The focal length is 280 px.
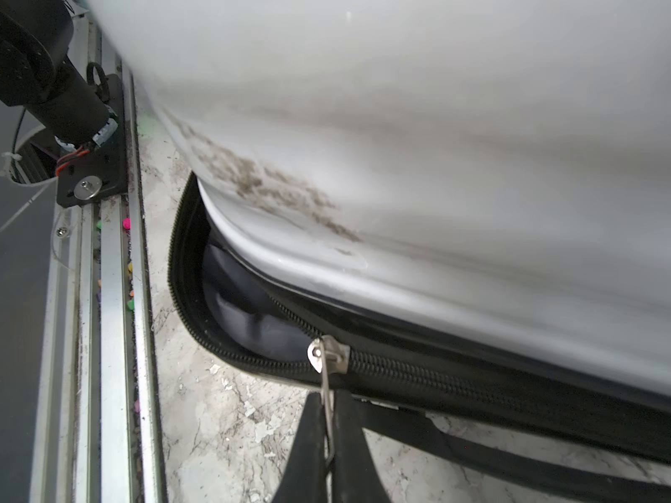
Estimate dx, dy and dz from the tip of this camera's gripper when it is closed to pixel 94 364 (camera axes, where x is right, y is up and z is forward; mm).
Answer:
(-201, -40, 133)

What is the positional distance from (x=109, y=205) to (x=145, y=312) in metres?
0.134

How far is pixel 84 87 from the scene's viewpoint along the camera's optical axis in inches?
11.52

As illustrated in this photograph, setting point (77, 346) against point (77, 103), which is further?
point (77, 103)

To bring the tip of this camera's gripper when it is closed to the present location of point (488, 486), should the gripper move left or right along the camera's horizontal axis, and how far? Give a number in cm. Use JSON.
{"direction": "right", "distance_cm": 10.5}

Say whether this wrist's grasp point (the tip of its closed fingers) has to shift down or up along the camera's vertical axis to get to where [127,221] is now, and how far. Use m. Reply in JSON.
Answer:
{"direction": "up", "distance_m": 0.081}

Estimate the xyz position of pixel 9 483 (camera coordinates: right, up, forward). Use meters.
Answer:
(-0.240, -0.159, 0.194)

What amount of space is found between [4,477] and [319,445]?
292 millimetres

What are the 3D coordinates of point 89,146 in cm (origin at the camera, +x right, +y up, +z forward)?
(-28.9, 11.4, 31.1)

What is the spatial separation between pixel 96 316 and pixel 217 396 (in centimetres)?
14.2

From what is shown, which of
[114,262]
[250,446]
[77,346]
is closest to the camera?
[250,446]

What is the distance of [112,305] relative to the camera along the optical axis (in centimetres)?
24.9

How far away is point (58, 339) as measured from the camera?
0.236m

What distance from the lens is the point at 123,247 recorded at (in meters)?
0.277

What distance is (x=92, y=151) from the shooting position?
0.313 m

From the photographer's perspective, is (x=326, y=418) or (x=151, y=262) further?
(x=151, y=262)

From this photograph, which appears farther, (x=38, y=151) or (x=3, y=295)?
(x=38, y=151)

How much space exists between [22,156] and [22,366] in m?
0.248

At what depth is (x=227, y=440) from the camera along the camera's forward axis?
0.205 metres

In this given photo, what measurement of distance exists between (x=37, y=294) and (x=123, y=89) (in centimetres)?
28.0

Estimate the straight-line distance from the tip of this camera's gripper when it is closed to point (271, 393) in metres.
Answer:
0.140

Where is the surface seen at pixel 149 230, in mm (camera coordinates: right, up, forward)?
(-195, 21, 283)

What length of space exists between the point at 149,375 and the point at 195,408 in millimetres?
49

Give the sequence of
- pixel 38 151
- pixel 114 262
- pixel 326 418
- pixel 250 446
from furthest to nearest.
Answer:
1. pixel 38 151
2. pixel 114 262
3. pixel 250 446
4. pixel 326 418

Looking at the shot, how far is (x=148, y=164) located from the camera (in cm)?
32.1

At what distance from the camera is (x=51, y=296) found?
0.252 meters

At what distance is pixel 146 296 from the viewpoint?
9.99 inches
